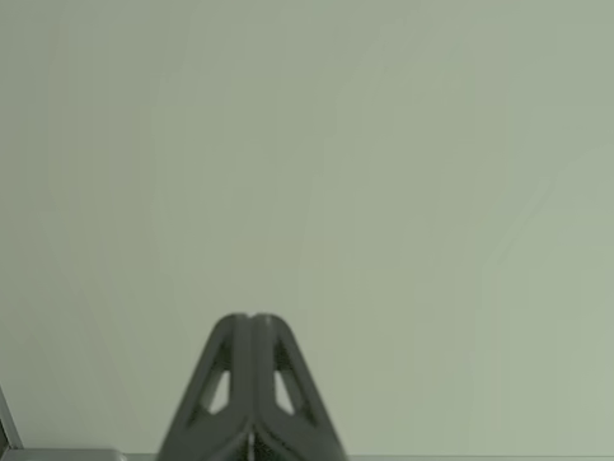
From the camera, how far is pixel (342,366), in millimeters? Format: JSON -> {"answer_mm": 816}
I need the actual distance from pixel (450,37) to pixel (342,366), not the on-screen one. (in millimeters) Format: JSON -> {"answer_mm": 416}
For pixel (580,380) and pixel (450,37), how much farther from the camera is the first, in millimeters? Format: JSON -> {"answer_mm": 198}
